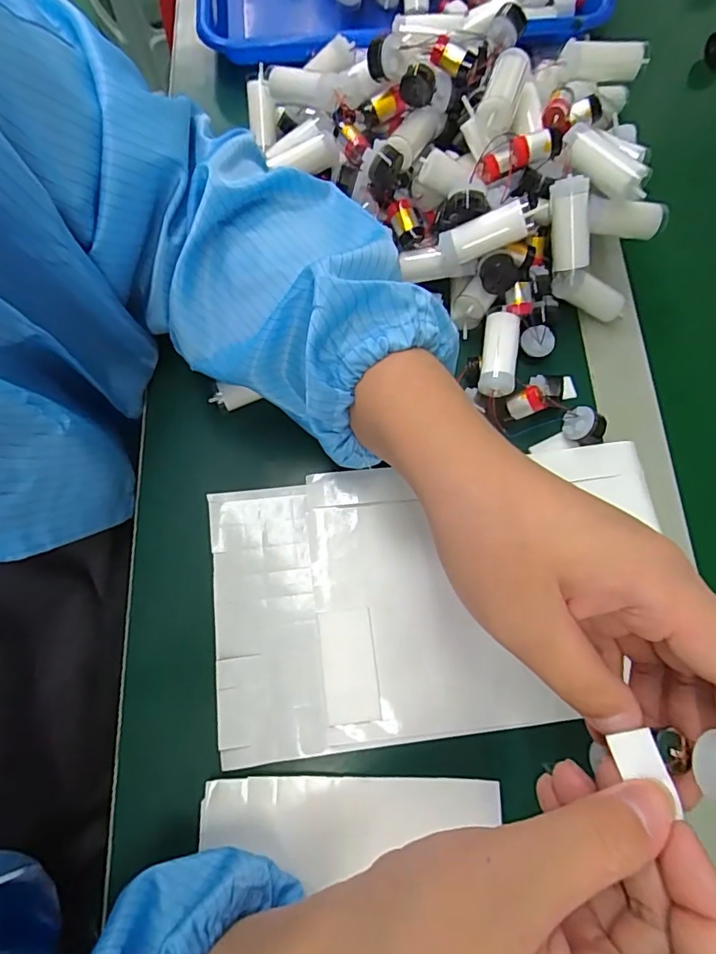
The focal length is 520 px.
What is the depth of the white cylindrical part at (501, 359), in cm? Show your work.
Edges: (504, 310), (495, 398)
Physical span ≈ 5.3 cm
Span in the image = √((504 − 495)² + (398 − 310)²) = 88 px
Depth = focal length × physical span / span in the image = 520 × 5.3 / 88 = 31.3 cm
